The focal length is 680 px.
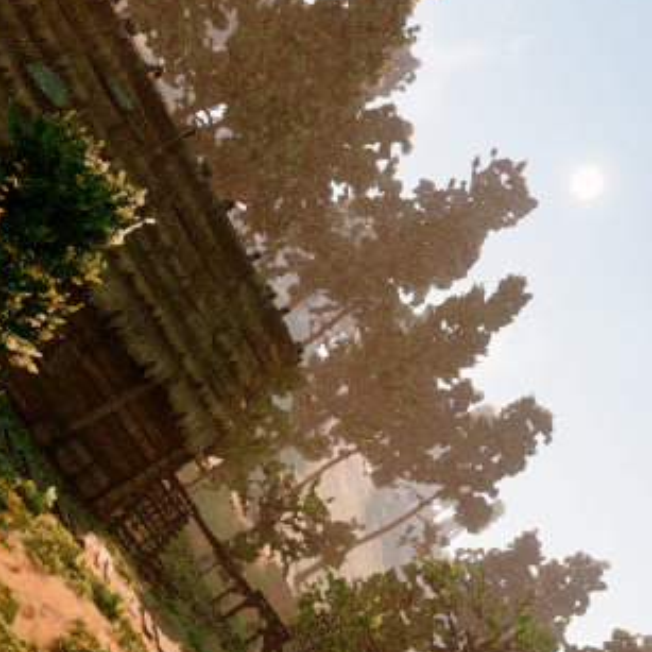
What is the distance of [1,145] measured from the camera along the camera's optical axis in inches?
637

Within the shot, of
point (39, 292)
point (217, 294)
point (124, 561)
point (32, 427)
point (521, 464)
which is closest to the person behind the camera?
point (39, 292)

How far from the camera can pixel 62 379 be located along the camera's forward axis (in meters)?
17.1

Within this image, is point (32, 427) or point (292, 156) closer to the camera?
point (32, 427)

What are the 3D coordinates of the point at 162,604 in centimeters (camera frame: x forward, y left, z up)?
(1662, 412, -710)

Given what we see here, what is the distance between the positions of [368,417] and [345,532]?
428 inches

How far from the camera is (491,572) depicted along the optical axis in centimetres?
6388

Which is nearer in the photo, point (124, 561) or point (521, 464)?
point (124, 561)

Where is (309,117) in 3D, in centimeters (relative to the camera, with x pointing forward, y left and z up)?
(4978, 88, 1356)

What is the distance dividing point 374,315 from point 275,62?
867 inches

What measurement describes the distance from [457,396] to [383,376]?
1006 centimetres

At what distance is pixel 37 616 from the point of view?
8560 millimetres

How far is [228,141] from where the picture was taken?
156ft

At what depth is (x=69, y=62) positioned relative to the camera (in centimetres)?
1835

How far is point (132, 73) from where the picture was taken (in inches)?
813

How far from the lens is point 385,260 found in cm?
6042

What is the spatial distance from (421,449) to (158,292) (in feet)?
161

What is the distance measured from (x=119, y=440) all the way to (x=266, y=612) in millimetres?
8662

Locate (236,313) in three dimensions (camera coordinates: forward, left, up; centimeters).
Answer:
(2125, 261, 20)

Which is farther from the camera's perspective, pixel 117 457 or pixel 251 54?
pixel 251 54

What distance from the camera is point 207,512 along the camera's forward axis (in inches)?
1833

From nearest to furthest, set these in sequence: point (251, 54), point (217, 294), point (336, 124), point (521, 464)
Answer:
point (217, 294), point (251, 54), point (336, 124), point (521, 464)

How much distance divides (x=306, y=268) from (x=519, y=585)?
37530 millimetres
